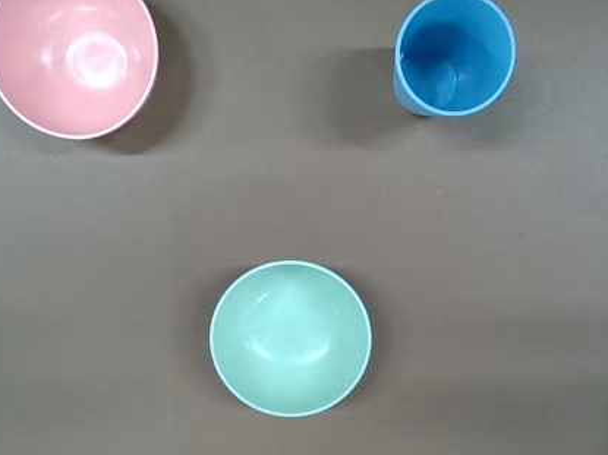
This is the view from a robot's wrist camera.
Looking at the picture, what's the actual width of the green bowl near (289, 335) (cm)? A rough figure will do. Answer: 14 cm.
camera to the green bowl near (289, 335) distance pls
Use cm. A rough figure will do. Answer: 53 cm.
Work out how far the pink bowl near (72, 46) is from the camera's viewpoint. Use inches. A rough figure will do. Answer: 19 in.
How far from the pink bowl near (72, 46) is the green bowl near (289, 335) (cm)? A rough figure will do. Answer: 31 cm.
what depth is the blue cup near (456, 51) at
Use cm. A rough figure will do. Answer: 47 cm.
